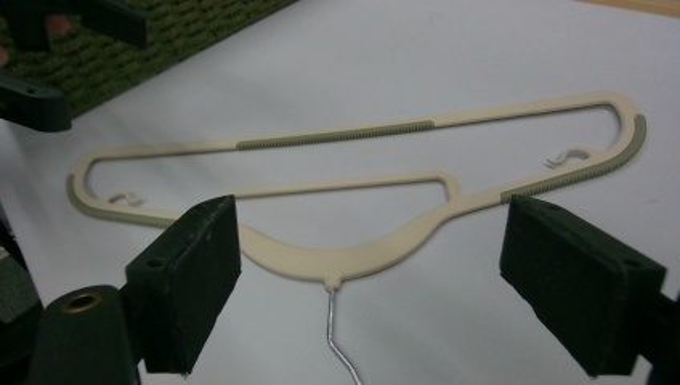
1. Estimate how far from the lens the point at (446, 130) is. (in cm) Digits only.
25.0
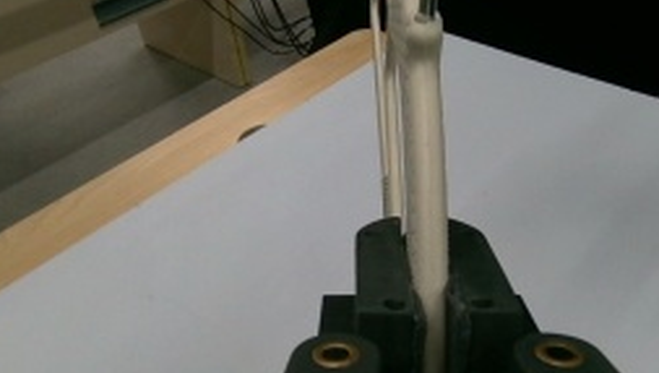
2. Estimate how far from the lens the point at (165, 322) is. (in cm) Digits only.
38.2
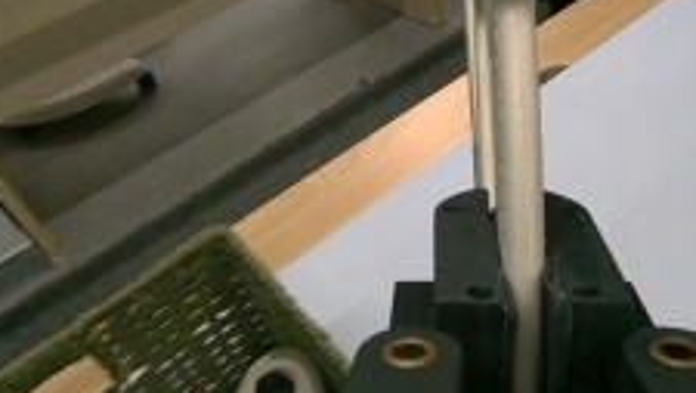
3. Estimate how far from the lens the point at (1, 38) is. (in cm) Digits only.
133.3
